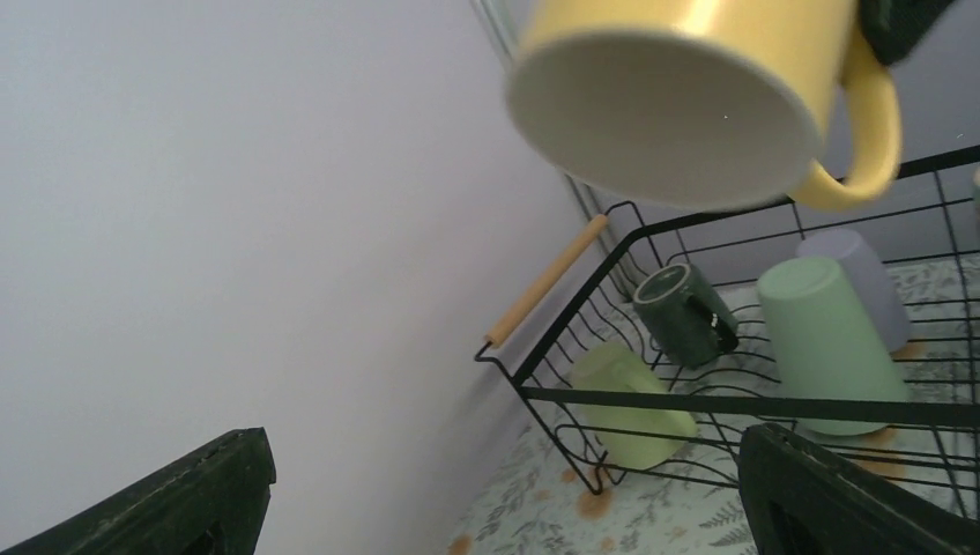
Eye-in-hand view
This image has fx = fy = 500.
(1) Someone faces the lens and wants the yellow mug located at (672, 93). Starting from the light green cup located at (834, 363), which way should they reach, their right or left?
Solution: right
(2) If the true camera distance of the yellow mug located at (672, 93) were mistakenly recorded as the distance of the light green cup located at (834, 363), would the recorded value for the light green cup located at (834, 363) be too low or too high?
Solution: too low
(3) Counting objects from the left edge of the photo, would the yellow mug located at (672, 93) be counted before the light green cup located at (834, 363)?
Solution: yes
(4) When handing tools across in bottom-to-top image order, which of the light green cup located at (834, 363) or the yellow mug located at (672, 93) passes over first?
Solution: the light green cup
(5) Scanning upward from the bottom edge of the image, which of the light green cup located at (834, 363) or the yellow mug located at (672, 93) do you hit first?
Solution: the light green cup
(6) If depth keying removed only the more distant of the yellow mug located at (672, 93) and the light green cup located at (834, 363), would the light green cup located at (834, 363) stay in the picture?
Solution: no
